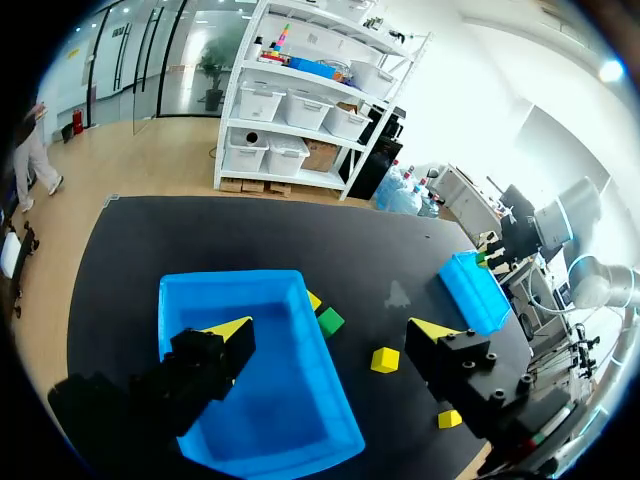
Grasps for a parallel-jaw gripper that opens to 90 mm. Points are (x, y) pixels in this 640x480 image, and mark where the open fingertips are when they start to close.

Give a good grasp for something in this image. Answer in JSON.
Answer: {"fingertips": [[361, 353], [401, 370]]}

